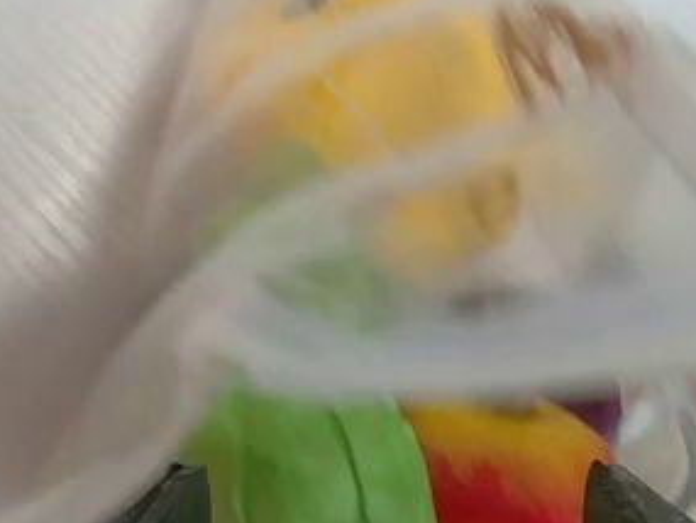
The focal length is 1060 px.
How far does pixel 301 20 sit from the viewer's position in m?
0.32

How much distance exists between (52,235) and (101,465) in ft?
0.22

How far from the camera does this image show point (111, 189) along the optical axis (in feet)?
1.03

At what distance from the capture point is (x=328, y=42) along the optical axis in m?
0.29

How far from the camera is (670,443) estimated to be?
353 mm

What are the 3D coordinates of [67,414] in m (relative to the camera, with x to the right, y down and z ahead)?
(-0.081, 0.044, 0.306)

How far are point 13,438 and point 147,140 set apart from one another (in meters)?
0.09

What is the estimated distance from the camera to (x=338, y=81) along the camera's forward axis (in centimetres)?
28.8

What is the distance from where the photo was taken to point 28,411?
30.3 centimetres

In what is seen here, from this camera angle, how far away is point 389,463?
184 millimetres

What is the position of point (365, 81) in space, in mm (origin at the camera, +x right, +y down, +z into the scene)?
(5, -47, 288)

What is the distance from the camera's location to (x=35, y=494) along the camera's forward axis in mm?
302

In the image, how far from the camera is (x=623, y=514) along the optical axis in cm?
11.8

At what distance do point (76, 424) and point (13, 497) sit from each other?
27 mm

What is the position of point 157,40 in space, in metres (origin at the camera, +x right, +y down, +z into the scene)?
(-0.056, -0.064, 0.320)
